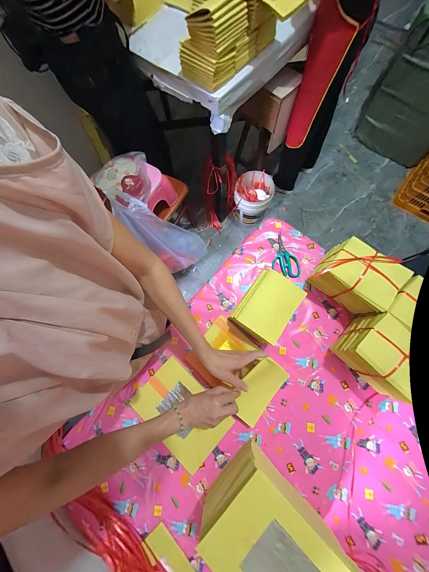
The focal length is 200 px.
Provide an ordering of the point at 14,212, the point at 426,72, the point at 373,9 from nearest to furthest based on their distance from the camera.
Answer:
the point at 14,212, the point at 373,9, the point at 426,72

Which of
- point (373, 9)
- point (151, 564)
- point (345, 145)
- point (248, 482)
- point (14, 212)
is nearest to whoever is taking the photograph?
point (14, 212)

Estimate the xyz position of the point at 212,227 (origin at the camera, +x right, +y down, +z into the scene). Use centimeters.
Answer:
(-1.6, -43.6, 148.2)

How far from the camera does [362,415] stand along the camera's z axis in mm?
517

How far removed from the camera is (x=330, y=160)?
1500 millimetres

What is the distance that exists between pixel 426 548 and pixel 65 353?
84.3cm

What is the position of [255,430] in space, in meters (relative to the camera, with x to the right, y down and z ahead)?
(0.106, 0.377, 0.520)

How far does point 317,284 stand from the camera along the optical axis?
22.82 inches

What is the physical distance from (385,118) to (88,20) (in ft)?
5.29

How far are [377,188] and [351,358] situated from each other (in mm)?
1518

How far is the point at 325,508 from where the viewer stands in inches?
18.62

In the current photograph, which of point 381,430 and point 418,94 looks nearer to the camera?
point 381,430

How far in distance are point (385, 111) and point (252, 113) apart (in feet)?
2.89

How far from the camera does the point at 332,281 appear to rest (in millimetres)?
510

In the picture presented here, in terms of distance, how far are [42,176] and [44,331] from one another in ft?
0.43

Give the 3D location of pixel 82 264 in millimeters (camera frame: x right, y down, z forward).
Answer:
(-159, -26, 241)

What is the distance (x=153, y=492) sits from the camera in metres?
0.49

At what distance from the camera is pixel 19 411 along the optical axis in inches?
7.24

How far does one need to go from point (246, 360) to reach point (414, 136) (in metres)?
1.82

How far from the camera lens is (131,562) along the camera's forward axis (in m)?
0.44

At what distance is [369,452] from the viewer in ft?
1.64

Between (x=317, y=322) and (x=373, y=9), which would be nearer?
(x=317, y=322)
